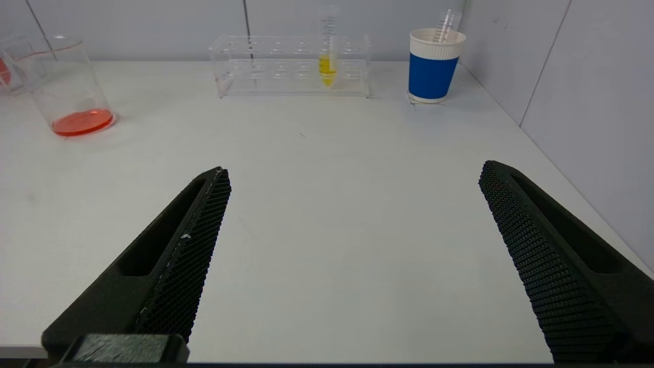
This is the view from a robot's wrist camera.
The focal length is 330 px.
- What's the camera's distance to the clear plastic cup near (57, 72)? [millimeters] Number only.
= 380
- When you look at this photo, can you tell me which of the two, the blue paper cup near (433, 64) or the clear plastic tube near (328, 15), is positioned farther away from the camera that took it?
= clear plastic tube
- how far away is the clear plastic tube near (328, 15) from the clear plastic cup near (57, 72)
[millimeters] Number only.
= 438
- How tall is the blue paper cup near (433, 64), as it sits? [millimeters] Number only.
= 90
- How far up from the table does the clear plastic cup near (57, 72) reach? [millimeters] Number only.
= 103
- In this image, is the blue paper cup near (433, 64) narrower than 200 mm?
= Yes.
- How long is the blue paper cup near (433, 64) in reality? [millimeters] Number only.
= 90
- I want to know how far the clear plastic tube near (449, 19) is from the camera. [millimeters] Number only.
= 626
